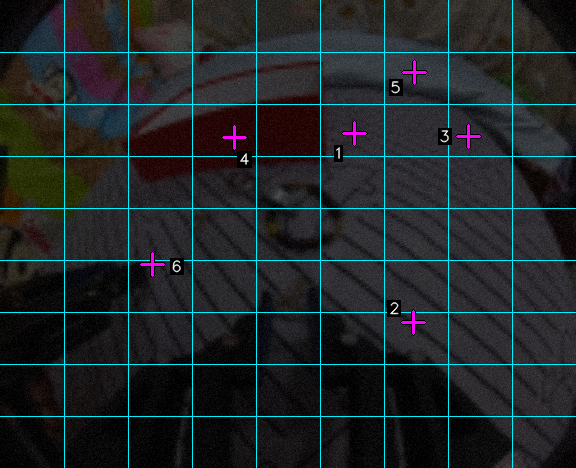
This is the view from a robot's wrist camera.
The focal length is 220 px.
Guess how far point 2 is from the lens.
11 centimeters.

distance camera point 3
20 centimeters.

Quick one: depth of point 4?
18 centimeters.

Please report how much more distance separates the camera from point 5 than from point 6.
14 centimeters.

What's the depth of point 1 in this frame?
22 centimeters.

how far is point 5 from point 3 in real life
23 centimeters.

